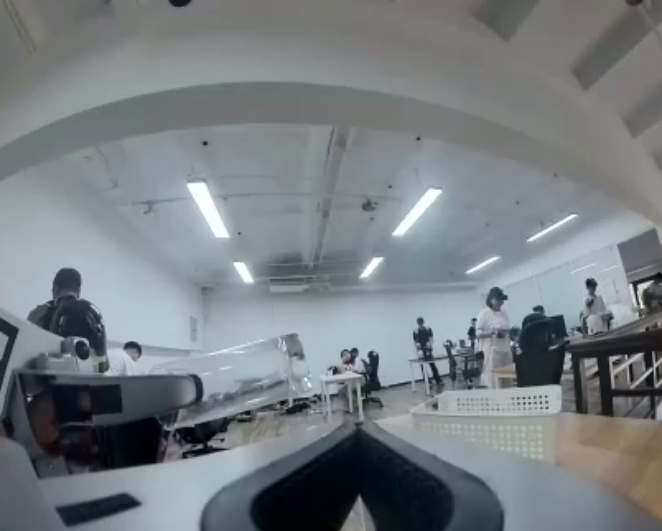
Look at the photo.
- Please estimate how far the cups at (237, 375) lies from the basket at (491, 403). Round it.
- 0.7 metres.
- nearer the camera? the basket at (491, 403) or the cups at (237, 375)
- The cups.
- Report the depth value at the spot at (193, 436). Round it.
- 2.3 metres.
